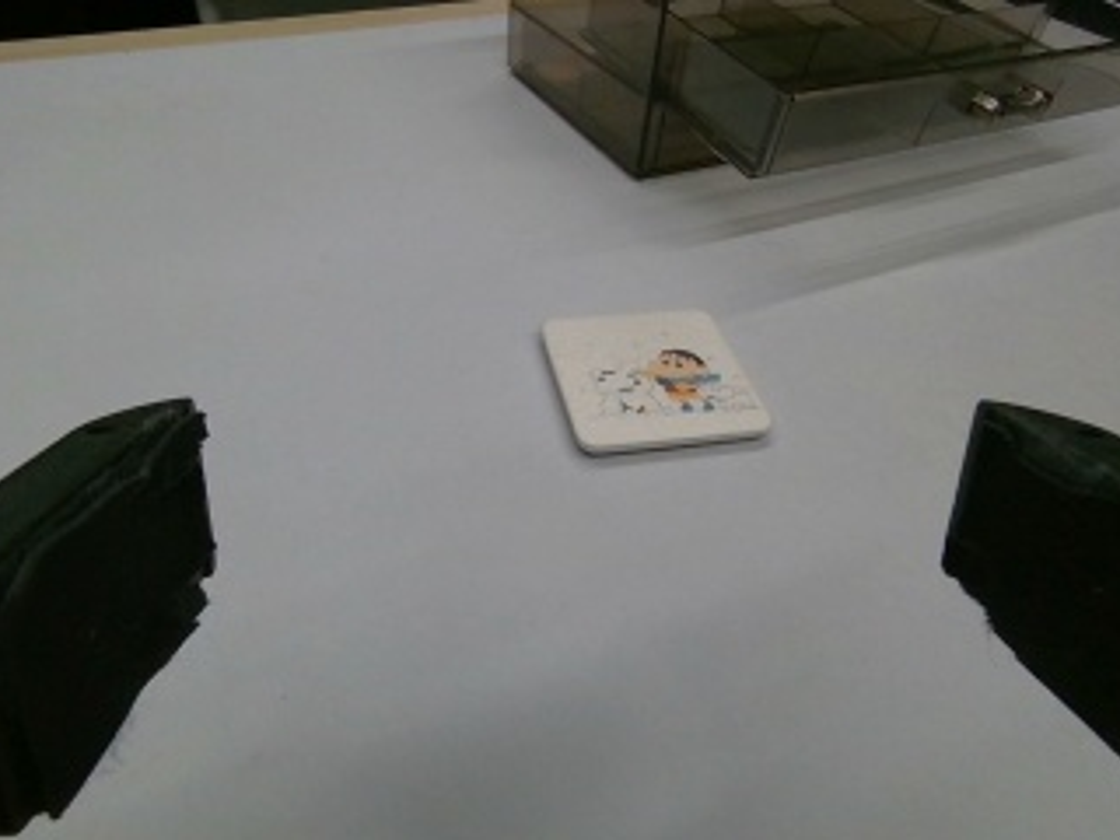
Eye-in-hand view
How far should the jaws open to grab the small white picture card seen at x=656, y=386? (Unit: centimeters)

Around 5.6cm.

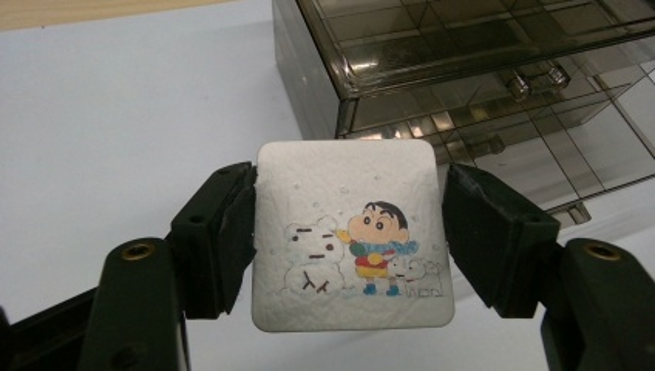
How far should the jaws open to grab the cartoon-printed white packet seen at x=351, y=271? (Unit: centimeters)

Around 5.1cm.

